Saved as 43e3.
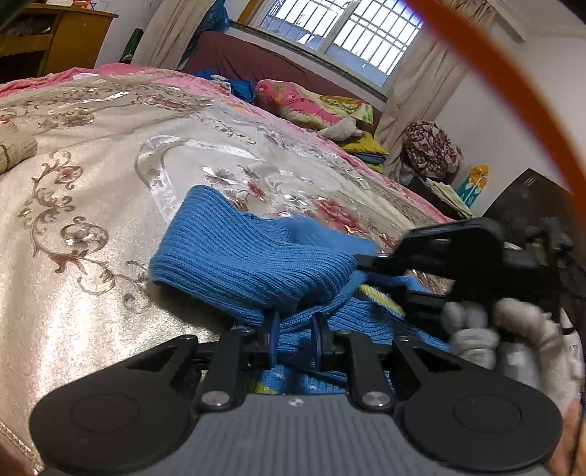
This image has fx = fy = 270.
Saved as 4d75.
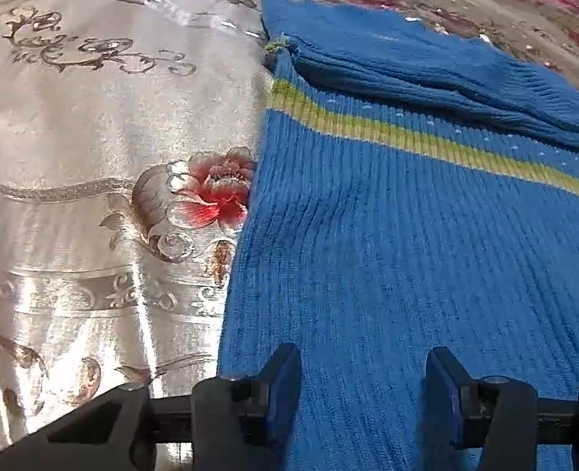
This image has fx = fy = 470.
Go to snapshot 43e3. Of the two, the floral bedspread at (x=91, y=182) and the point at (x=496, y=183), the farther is the point at (x=496, y=183).
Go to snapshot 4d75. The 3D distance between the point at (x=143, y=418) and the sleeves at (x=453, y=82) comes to 0.30 m.
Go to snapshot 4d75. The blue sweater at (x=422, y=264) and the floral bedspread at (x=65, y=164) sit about 0.18 m from each other.
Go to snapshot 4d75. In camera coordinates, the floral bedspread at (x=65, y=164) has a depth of 0.21 m.
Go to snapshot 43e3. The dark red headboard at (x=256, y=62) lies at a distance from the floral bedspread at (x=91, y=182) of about 1.99 m.
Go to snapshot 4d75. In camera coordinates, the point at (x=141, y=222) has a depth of 0.20 m.
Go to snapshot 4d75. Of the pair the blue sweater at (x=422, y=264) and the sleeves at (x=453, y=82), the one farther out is the sleeves.
